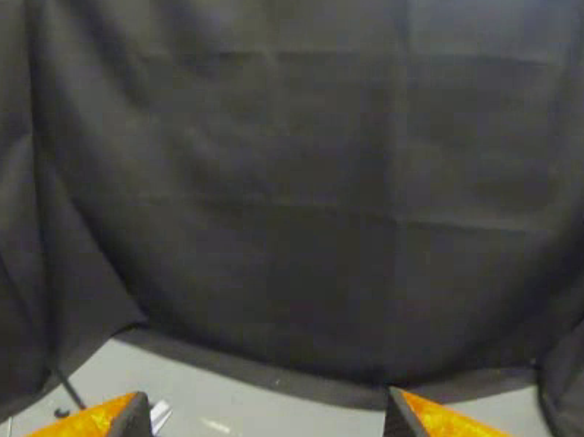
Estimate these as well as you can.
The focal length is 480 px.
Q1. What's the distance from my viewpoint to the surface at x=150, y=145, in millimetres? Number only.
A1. 1009

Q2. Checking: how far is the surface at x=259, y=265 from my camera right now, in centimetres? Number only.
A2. 108.2

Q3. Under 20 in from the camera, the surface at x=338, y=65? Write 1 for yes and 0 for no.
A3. 0

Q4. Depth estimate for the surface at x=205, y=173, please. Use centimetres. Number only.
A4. 101.5

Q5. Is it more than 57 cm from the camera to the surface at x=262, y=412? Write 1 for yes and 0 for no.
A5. 1

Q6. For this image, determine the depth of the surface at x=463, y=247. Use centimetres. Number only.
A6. 94.7

